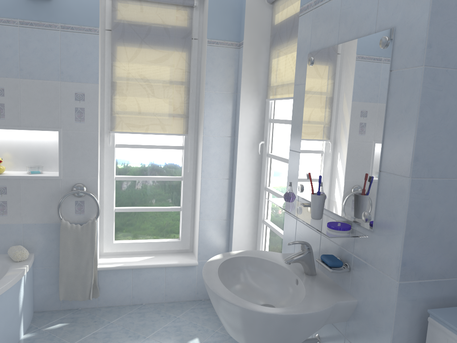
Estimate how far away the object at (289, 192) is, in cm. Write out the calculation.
Edges: (291, 182), (284, 199)
Actual span ≈ 8.8 cm
Apparent span = √((291 - 284)² + (199 - 182)²) = 18 px
Focal length ≈ 400 px
Distance from the camera = focal length × actual span / apparent span = 400 × 8.8 / 18 = 195.6 cm
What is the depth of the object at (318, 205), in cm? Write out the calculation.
Edges: (319, 192), (318, 219)
Actual span ≈ 10.9 cm
Apparent span = √((319 - 318)² + (219 - 192)²) = 27 px
Distance from the camera = focal length × actual span / apparent span = 400 × 10.9 / 27 = 161.5 cm
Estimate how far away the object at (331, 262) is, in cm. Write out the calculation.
Edges: (322, 254), (340, 267)
Actual span ≈ 8.8 cm
Apparent span = √((340 - 322)² + (267 - 254)²) = 22 px
Distance from the camera = focal length × actual span / apparent span = 400 × 8.8 / 22 = 160.0 cm
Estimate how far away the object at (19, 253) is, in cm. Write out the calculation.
Edges: (7, 253), (29, 253)
Actual span ≈ 14.7 cm
Apparent span = 29 - 7 = 22 px
Distance from the camera = focal length × actual span / apparent span = 400 × 14.7 / 22 = 267.3 cm
